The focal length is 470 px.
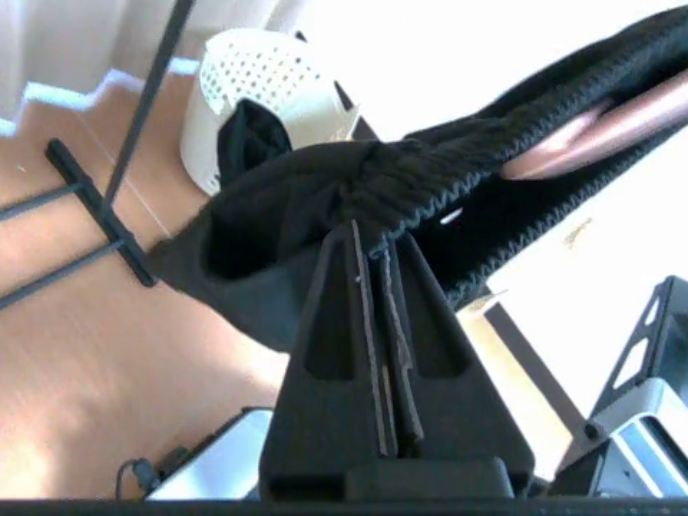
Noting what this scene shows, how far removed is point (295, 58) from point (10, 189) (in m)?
0.762

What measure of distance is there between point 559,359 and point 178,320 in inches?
52.19

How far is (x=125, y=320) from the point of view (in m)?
1.013

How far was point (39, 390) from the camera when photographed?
34.10 inches

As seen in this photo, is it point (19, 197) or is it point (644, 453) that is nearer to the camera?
point (644, 453)

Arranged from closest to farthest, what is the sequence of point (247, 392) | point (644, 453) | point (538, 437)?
point (644, 453) < point (247, 392) < point (538, 437)

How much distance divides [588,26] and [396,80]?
580 millimetres

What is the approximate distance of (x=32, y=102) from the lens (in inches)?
43.01

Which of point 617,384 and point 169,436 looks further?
point 169,436

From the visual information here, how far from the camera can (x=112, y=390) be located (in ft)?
3.071

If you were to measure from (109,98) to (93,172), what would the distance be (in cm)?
24.1

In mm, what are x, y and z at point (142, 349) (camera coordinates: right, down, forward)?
(-441, 200, 1006)

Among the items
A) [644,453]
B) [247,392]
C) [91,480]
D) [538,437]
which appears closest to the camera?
[644,453]

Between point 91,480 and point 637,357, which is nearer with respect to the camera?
point 637,357

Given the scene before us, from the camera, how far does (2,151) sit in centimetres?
101.7

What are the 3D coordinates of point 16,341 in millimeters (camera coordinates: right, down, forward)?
(-635, 163, 879)

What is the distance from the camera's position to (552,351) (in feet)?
5.517

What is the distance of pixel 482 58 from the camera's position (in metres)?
1.364

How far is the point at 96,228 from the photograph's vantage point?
1064mm

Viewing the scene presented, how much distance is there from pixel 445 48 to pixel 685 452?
1.289 m

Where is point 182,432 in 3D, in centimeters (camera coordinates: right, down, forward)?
(-34.2, 37.1, 97.7)

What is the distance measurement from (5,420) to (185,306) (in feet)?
1.352

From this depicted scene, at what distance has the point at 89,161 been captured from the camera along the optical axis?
3.652 feet
